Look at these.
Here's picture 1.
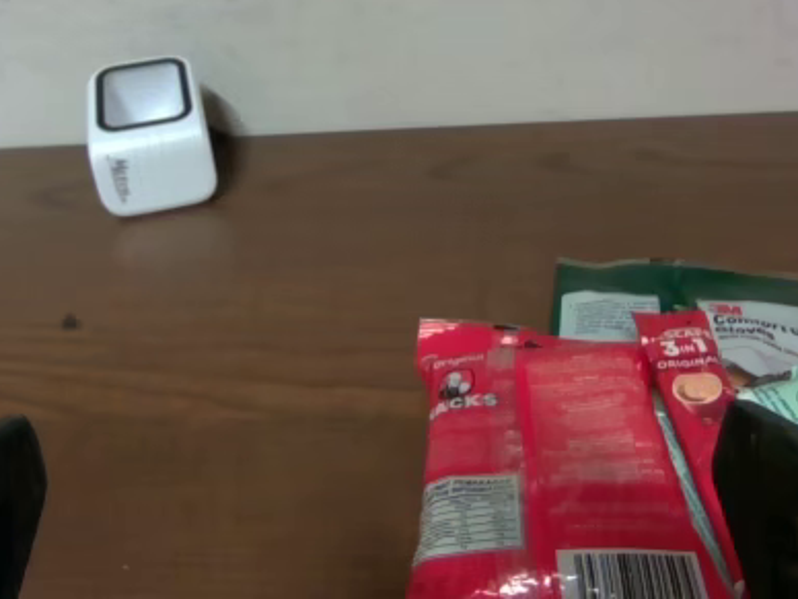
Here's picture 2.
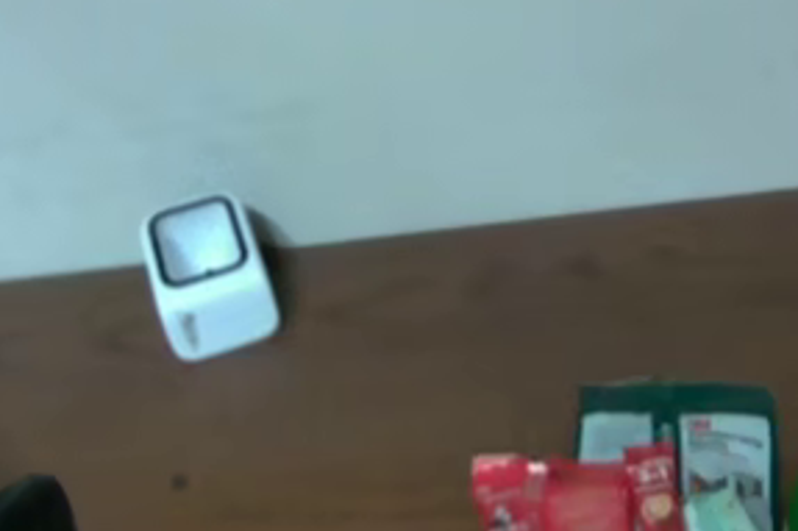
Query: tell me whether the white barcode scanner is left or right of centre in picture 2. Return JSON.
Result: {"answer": "left"}
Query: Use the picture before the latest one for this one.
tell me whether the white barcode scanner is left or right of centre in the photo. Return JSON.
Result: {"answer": "left"}
